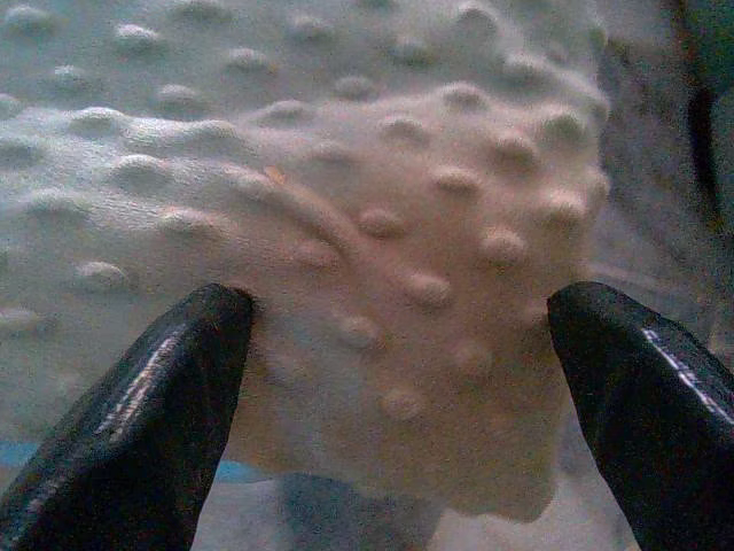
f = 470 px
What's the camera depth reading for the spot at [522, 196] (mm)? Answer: 107 mm
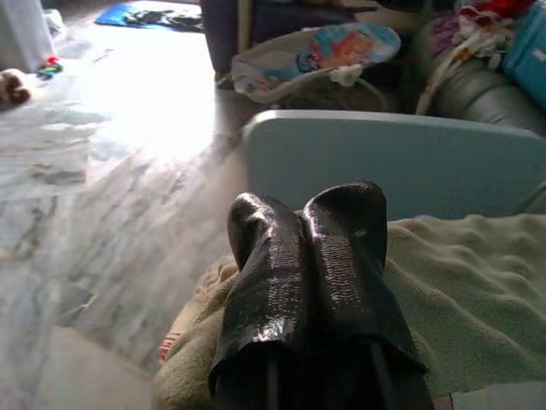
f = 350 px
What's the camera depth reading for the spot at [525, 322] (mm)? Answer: 101 mm
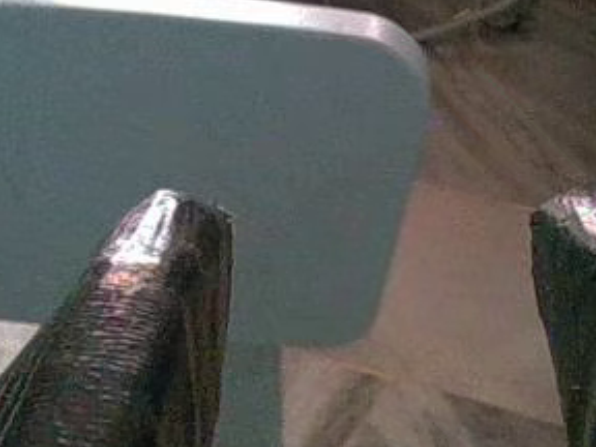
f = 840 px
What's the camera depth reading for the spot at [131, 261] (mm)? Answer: 77 mm
